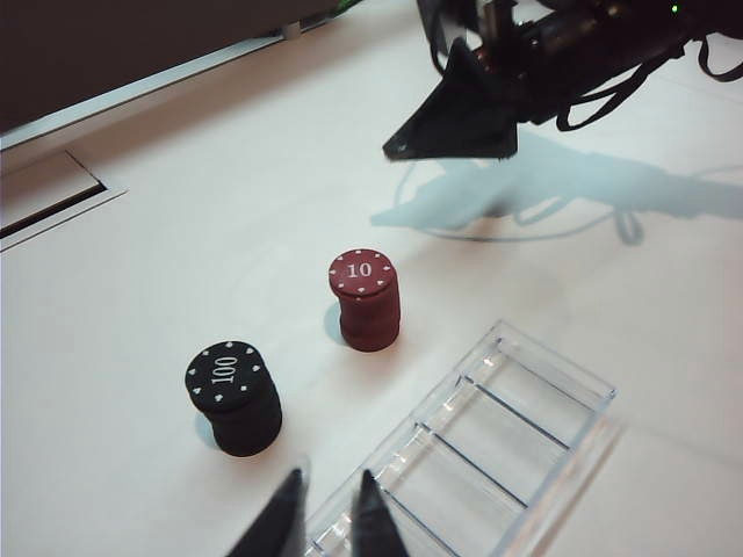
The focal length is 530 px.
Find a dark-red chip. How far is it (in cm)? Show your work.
Location: (361, 268)
Edges: (358, 248), (373, 351)
Span in pixels = √((373 − 358)² + (351 − 248)²) = 104 px
Physical span ≈ 6.5 cm
Depth = focal length × physical span / span in pixels = 530 × 6.5 / 104 = 33.1 cm
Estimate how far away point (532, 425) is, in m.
0.30
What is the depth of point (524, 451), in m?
0.29
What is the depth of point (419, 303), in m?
0.36
